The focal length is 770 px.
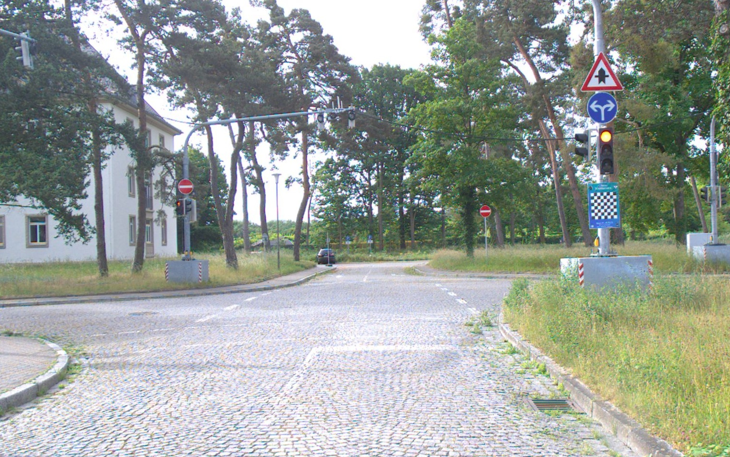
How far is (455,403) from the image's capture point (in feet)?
24.8

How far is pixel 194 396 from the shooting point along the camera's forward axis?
8.38 meters

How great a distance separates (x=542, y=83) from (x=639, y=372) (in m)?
39.5

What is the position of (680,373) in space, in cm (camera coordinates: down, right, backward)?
(123, 281, -674)

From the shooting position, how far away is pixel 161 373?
10.3m

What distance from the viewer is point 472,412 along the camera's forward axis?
711 cm

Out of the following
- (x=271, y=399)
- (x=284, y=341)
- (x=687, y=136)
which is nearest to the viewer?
(x=271, y=399)

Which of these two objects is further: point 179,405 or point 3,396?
point 3,396

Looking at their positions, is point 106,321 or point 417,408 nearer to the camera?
point 417,408

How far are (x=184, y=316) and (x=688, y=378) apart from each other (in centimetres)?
1424

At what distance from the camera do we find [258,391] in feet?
27.6

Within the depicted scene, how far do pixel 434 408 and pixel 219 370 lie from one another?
3.79 meters

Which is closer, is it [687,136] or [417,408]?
[417,408]

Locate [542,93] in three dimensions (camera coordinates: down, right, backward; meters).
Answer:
(-7.37, 10.20, -44.17)

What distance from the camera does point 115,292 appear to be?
2902 cm

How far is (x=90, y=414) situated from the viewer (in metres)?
7.82

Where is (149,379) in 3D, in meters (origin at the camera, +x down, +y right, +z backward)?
(1.79, -2.66, -9.76)

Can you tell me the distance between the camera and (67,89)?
34086 millimetres

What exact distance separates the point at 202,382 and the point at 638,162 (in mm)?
29273

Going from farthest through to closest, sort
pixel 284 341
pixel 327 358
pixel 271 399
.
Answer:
pixel 284 341, pixel 327 358, pixel 271 399

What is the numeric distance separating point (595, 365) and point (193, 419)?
172 inches

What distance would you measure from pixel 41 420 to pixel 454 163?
3568cm

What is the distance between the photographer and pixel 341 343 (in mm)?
12361
